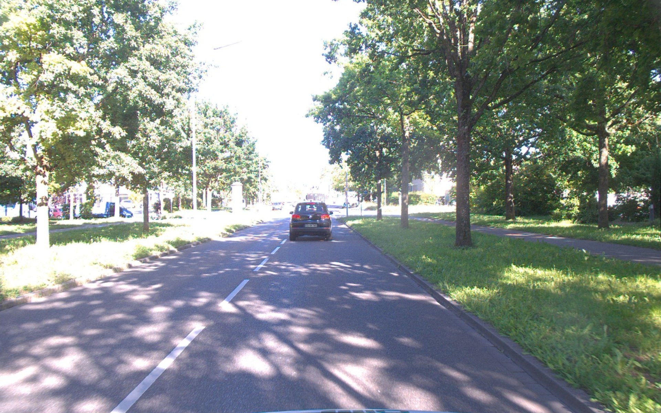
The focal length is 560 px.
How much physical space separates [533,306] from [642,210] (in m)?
30.0

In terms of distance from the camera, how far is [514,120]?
107ft

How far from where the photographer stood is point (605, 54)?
9.30 meters

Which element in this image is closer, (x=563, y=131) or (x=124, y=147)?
(x=124, y=147)

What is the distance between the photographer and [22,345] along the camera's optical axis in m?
6.33

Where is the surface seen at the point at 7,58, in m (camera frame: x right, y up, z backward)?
(-8.26, 3.46, -13.96)

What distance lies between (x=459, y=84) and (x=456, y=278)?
326 inches

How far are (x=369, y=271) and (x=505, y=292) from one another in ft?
15.0

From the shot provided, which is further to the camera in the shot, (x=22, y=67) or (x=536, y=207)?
(x=536, y=207)

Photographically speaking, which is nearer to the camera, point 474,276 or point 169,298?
point 169,298

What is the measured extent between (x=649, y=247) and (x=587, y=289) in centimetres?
849

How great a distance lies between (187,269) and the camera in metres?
13.6

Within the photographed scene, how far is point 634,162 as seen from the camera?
32.0m

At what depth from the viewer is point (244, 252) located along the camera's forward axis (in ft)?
59.4

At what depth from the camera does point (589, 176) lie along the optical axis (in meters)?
34.3

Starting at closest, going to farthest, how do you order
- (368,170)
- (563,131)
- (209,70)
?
(209,70), (563,131), (368,170)

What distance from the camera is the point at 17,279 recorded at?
10.9 meters

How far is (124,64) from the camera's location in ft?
51.4

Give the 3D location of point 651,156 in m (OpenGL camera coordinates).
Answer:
(18.86, 2.66, -33.22)

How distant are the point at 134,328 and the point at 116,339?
50cm

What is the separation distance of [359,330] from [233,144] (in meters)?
43.7

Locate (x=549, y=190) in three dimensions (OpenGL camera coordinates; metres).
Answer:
(17.53, 0.97, -45.59)

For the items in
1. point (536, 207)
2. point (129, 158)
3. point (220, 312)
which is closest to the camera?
point (220, 312)
